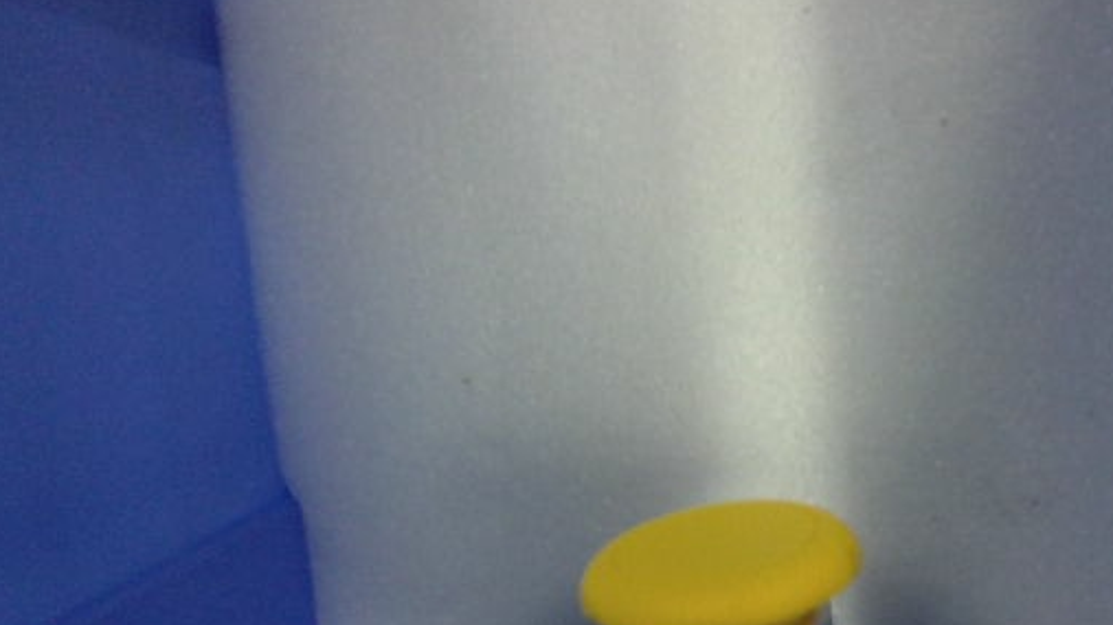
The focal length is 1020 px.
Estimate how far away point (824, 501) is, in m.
0.18
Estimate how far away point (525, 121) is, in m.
0.18
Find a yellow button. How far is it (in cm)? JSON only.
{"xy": [721, 573], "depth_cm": 14.7}
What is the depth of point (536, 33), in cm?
17.8
